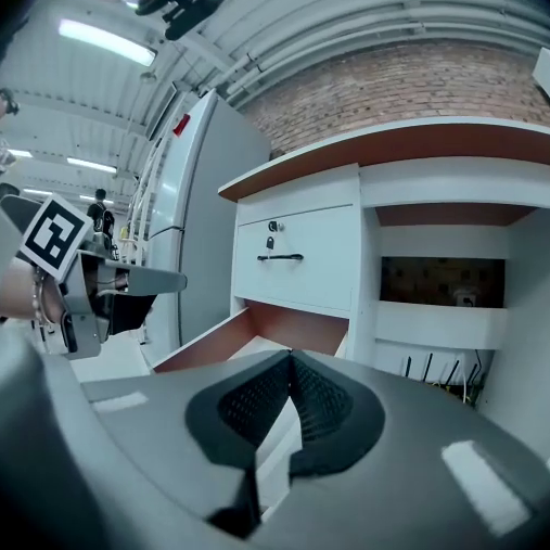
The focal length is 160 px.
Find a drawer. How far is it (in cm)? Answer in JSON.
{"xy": [325, 237], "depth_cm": 28.0}
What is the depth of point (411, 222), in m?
0.51
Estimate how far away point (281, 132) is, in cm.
107.3
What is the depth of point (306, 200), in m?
0.30
